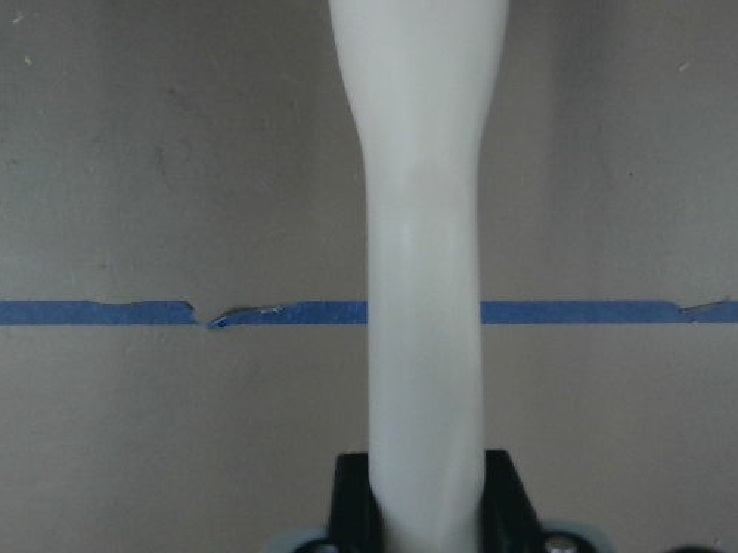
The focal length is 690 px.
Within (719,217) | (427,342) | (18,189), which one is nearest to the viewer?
(427,342)

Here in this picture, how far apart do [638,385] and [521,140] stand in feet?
0.384

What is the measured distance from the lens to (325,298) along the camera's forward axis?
263 mm

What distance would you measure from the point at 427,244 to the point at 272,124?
11.2cm

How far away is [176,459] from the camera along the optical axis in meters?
0.284

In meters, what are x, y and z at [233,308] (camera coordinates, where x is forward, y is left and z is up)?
(0.262, 0.051, -0.012)

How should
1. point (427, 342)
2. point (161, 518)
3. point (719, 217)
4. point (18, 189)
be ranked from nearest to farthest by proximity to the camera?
point (427, 342), point (18, 189), point (719, 217), point (161, 518)

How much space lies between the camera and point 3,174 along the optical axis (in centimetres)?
23.8

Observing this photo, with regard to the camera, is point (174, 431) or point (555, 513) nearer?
point (174, 431)

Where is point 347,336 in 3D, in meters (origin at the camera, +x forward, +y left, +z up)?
(0.269, 0.008, -0.024)

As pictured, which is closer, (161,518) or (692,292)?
(692,292)

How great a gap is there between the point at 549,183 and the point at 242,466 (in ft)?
0.552

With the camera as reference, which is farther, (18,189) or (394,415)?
(18,189)

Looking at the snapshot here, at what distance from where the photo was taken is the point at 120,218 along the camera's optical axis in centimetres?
24.6

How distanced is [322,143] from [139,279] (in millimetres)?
85

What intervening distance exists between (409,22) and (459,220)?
4.3 cm

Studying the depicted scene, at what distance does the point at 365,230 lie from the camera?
0.253 meters

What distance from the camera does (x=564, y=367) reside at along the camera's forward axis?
281 millimetres

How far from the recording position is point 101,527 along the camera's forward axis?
0.964 feet

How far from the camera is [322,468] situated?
0.290 meters

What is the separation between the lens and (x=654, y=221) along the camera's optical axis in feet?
0.853

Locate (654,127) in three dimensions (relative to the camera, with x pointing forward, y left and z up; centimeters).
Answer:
(24.7, -10.4, 5.4)

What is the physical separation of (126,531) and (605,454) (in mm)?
207
